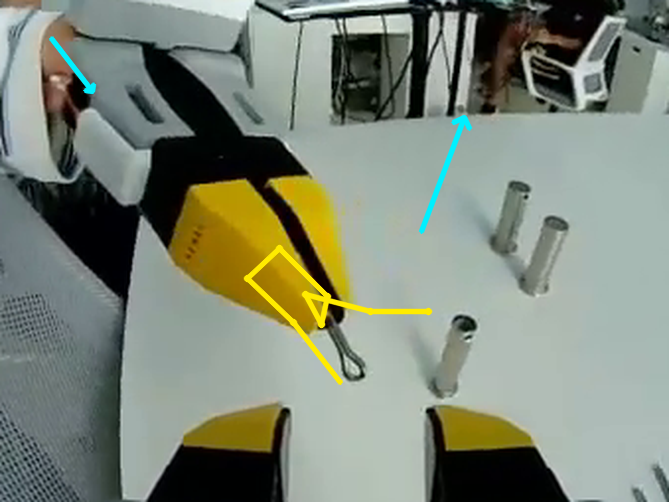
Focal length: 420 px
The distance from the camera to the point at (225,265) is 10.8 centimetres.
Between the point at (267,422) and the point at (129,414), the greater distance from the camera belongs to the point at (129,414).
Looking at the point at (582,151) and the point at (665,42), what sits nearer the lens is the point at (582,151).
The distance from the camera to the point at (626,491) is 17.4 centimetres.
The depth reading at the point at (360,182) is 44.8 centimetres.
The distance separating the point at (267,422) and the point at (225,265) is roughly 4.2 centimetres.
